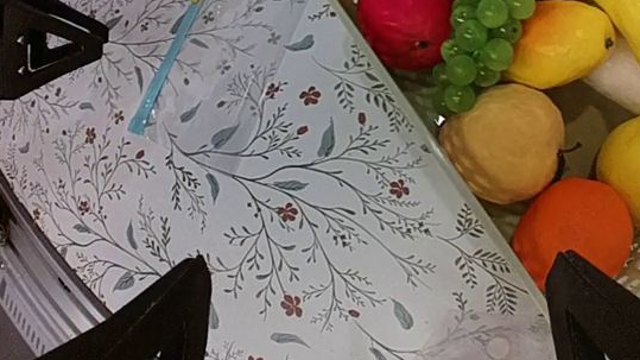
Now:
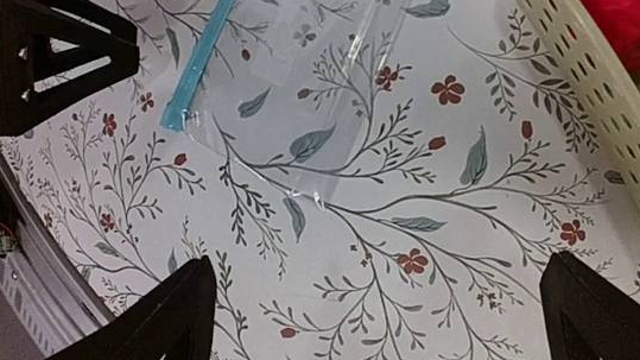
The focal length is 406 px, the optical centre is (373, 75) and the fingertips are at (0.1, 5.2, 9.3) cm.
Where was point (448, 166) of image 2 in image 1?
[309, 145]
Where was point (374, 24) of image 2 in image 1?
[266, 57]
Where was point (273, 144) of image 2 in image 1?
[200, 138]
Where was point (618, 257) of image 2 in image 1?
[438, 208]
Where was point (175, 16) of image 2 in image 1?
[141, 58]
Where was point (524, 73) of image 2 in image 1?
[360, 81]
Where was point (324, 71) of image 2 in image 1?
[234, 89]
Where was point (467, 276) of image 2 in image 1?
[324, 222]
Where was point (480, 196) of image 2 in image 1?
[331, 164]
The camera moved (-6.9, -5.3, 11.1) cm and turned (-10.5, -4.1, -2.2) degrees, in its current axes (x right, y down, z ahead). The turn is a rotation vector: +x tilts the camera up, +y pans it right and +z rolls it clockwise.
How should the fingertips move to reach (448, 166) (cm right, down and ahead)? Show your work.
In image 1: (309, 145)
Lens distortion: small
Without the rotation = (309, 145) rotated by (10.5, 4.1, 2.2) degrees = (338, 68)
Shift in x = 338 − 448 = -110 px
Pixels from centre = 338 − 373 = -35 px
Depth = (focal length × move right − pixels from centre × move ahead) ÷ shift = (406 × (-6.9) − (-35) × 11.1) ÷ (-110) = (-2801.4 − (-388.5)) ÷ (-110) = -2412.9 ÷ (-110) = 21.9 cm
Right of the camera ≈ 4.2 cm
Down from the camera ≈ 5.1 cm
Offset = (right, down, depth) − fingertips = (4.2, 5.1, 21.9) − (0.1, 5.2, 9.3) = (4.1, -0.1, 12.6) cm
Between the fingers? no
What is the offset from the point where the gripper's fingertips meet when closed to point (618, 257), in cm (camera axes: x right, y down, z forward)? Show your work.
In image 1: (438, 208)
Lens distortion: too large to triangulate
Estimated depth ≈ 17.8 cm
Right of the camera ≈ 13.3 cm
Down from the camera ≈ 9.9 cm
Offset = (right, down, depth) − fingertips = (13.3, 9.9, 17.8) − (0.1, 5.2, 9.3) = (13.2, 4.7, 8.5) cm
Between the fingers? no
